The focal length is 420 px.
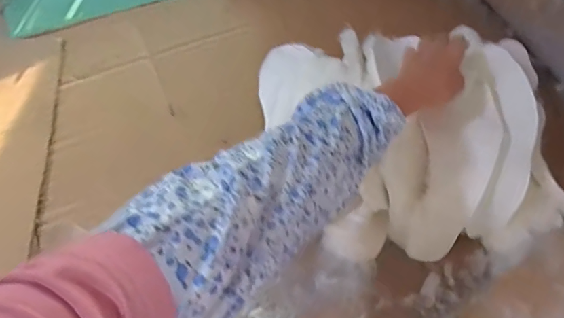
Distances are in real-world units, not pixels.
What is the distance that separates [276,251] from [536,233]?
0.361m

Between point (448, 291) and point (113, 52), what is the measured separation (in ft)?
1.823

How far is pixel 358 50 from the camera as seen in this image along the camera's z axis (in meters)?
0.561

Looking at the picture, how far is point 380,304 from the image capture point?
0.474 m

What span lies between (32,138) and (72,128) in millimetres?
47

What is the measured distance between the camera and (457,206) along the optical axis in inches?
18.04

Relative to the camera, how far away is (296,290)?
487mm

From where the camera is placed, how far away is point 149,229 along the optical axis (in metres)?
0.212

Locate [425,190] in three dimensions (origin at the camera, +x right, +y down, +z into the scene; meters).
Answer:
(0.158, 0.035, 0.455)

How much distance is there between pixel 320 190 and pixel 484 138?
9.94 inches

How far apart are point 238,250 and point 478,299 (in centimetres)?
31.4

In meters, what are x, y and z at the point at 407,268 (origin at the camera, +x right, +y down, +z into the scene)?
(0.146, 0.125, 0.485)

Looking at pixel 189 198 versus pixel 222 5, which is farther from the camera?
pixel 222 5

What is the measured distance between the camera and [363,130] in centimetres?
33.6

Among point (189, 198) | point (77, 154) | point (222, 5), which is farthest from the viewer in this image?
point (222, 5)

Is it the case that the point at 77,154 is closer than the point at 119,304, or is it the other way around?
the point at 119,304

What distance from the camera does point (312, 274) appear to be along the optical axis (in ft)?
1.611

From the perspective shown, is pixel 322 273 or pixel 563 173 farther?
pixel 563 173

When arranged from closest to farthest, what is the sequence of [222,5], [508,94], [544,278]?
[544,278] → [508,94] → [222,5]

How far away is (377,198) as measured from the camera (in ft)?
1.611

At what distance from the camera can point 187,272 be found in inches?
8.39

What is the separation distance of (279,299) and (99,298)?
32.6cm

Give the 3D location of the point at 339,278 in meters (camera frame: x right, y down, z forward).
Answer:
(0.067, 0.135, 0.486)
